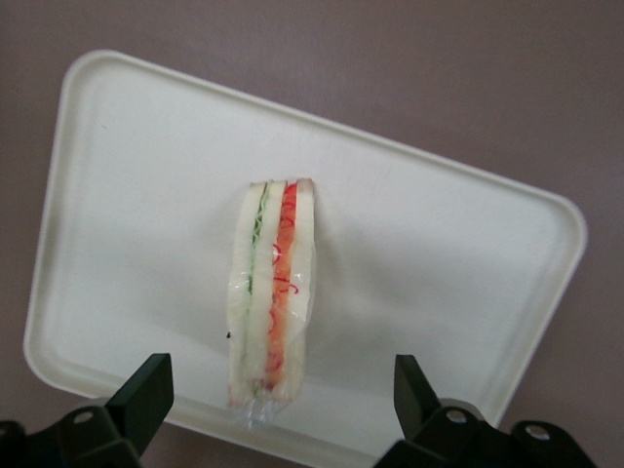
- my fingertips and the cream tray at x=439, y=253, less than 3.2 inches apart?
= No
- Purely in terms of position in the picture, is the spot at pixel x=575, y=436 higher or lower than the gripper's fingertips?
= Lower
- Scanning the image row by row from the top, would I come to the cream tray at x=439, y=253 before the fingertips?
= Yes
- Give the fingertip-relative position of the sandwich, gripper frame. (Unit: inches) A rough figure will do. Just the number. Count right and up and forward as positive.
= (+0, +0, +2)
